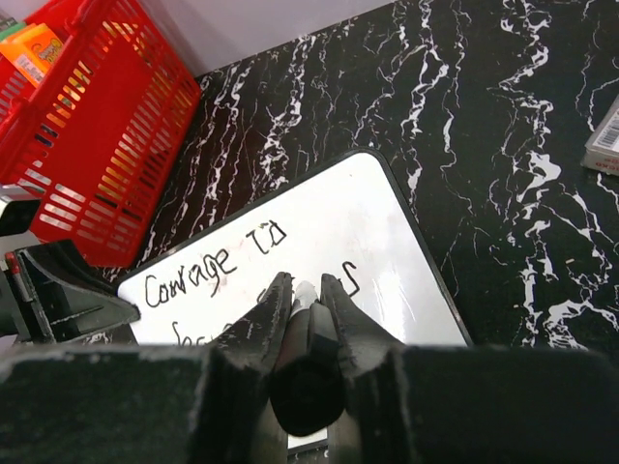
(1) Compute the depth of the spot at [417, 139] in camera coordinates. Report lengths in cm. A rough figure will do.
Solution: 45 centimetres
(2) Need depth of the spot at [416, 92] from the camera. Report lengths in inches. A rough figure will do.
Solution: 19 inches
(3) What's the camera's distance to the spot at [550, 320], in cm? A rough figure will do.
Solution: 30 centimetres
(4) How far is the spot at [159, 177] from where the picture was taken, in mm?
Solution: 645 millimetres
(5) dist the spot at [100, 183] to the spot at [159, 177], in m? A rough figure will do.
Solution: 0.11 metres
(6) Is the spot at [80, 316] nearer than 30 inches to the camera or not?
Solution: yes
